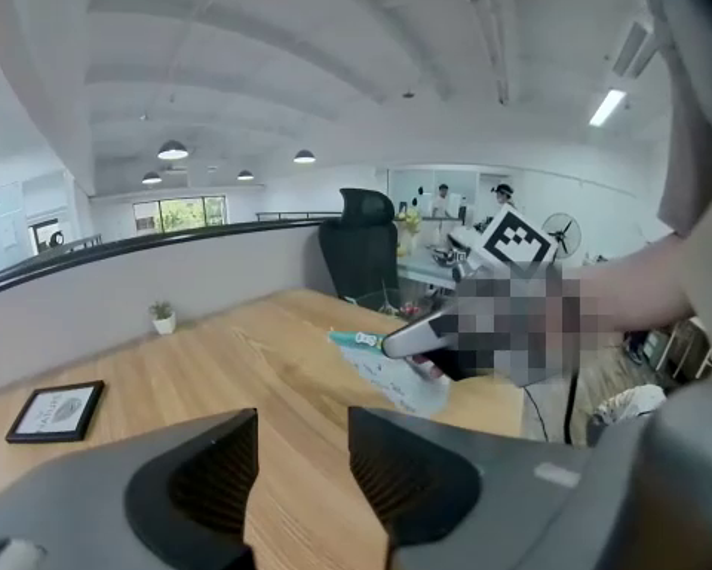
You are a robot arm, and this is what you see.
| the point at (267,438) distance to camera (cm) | 27 |
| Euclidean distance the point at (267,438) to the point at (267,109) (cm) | 605 |
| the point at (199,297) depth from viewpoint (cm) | 57 |
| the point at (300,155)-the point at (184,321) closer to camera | point at (184,321) |
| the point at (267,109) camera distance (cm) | 414 |
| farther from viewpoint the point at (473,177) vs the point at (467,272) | point at (473,177) |
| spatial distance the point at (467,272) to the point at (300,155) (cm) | 567 |
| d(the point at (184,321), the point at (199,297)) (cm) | 9 |
